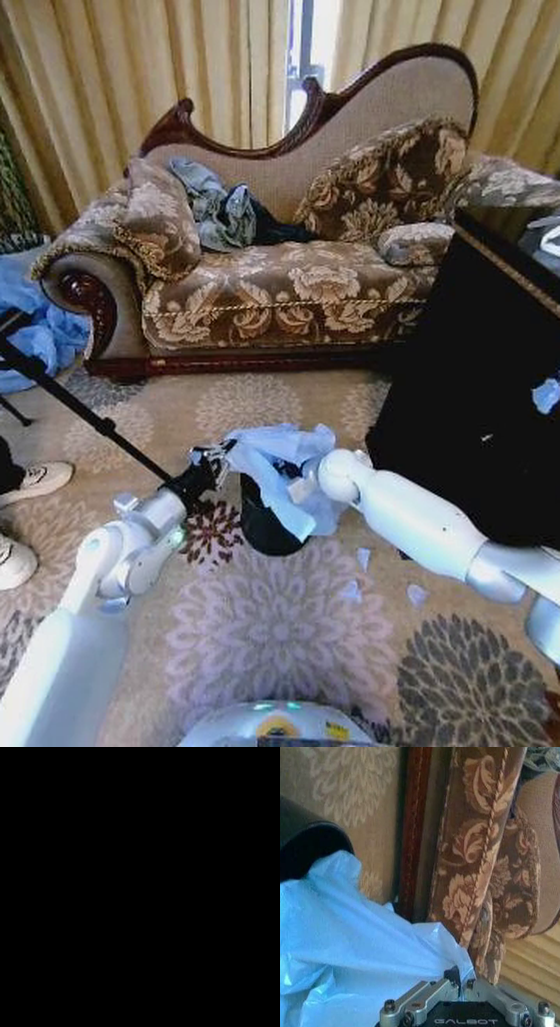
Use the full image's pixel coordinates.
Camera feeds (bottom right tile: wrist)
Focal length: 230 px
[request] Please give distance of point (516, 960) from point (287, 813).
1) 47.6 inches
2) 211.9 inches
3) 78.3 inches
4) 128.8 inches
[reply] 4)
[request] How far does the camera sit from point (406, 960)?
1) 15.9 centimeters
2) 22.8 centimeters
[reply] 2)
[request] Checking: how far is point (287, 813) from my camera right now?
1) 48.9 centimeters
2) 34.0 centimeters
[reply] 2)
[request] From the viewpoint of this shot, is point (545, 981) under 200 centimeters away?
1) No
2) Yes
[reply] 1)
